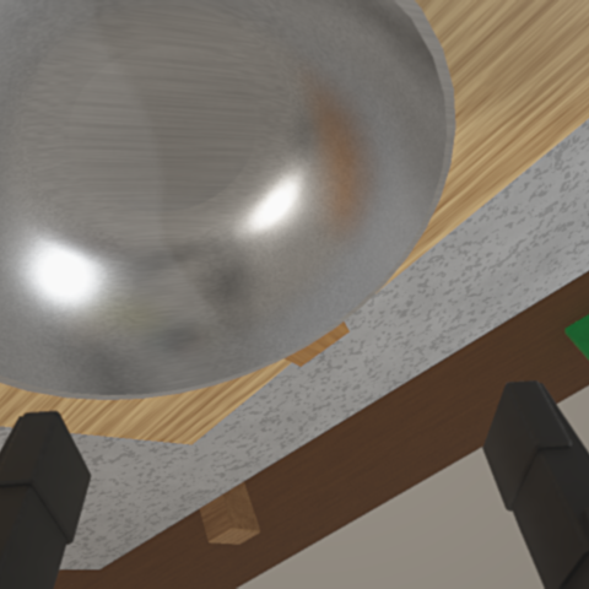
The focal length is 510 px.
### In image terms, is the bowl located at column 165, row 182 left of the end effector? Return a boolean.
true

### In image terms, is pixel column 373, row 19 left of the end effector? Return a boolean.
false

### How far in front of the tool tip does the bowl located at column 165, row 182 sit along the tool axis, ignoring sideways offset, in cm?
10.4

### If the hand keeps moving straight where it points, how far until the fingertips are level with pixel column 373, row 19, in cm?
7.9

